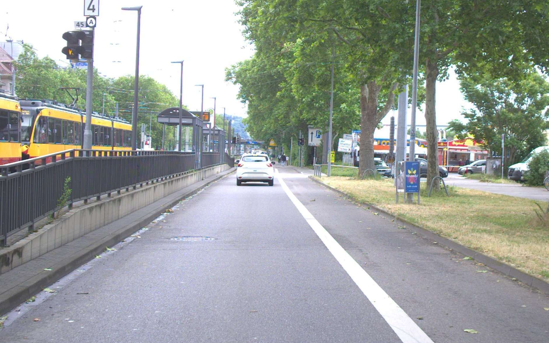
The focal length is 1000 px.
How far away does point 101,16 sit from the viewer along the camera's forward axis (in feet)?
62.0

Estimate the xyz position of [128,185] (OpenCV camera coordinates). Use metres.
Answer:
(-3.16, 0.30, 21.59)

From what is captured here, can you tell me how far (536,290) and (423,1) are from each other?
22.0m

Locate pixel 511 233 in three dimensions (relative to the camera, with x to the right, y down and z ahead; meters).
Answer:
(4.44, 1.16, 18.72)

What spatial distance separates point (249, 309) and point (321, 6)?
2506 cm

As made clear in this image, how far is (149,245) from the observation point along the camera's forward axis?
16903 mm

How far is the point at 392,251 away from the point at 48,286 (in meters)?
6.78

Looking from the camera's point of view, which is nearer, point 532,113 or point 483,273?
point 483,273

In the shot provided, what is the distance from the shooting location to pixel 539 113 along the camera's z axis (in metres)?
74.4

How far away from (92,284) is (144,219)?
9811mm

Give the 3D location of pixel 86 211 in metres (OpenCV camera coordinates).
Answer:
(-3.01, 0.64, 15.99)

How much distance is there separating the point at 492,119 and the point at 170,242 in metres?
63.8

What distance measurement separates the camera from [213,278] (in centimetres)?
1226

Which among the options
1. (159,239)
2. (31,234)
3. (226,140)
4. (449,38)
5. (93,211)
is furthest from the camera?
(226,140)

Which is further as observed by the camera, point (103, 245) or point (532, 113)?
point (532, 113)

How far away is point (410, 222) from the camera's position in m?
21.7

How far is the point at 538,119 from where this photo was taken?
75.4m

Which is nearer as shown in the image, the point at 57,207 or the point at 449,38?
the point at 57,207

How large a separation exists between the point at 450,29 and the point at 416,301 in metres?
29.3

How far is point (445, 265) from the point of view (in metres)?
14.0

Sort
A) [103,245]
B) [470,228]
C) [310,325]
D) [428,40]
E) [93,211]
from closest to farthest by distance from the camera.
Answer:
[310,325] → [103,245] → [93,211] → [470,228] → [428,40]

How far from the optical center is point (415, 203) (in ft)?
92.9

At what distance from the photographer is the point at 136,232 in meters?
18.3
